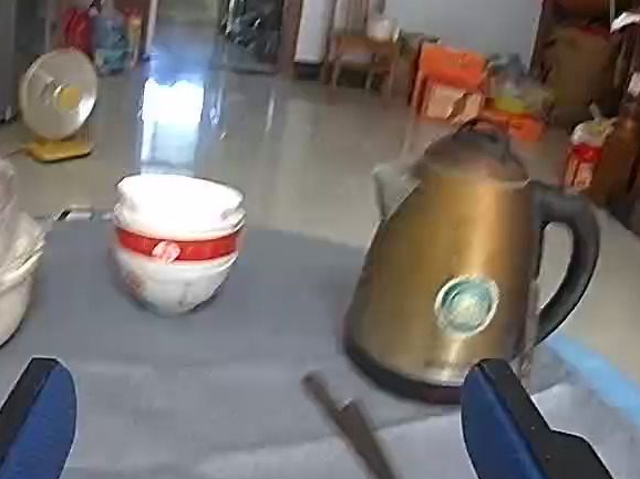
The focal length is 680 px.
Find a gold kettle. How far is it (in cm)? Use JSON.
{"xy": [445, 290], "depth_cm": 52.0}
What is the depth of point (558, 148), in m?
3.953
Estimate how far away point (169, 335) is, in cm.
59.6
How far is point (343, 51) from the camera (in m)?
4.524
